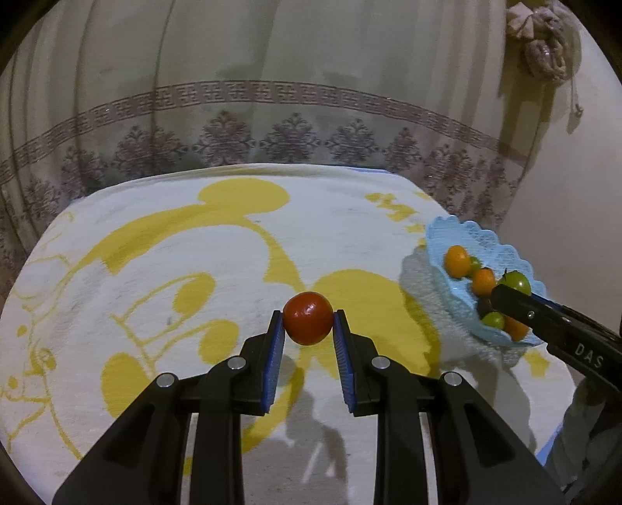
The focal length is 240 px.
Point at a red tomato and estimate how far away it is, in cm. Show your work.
Position in the image: (307, 318)
Edge pixels: (282, 318), (333, 318)
Size in the image = 333 - 282 = 51 px
Physical size ≈ 2.5 cm
Depth = focal length * physical size / size in the image = 240 * 2.5 / 51 = 11.8 cm
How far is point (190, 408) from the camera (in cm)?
6.3
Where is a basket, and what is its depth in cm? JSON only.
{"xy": [439, 236], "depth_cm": 28.8}
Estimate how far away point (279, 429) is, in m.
0.143
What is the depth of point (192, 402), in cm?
6.3
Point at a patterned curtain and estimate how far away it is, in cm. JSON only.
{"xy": [271, 116], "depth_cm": 44.0}
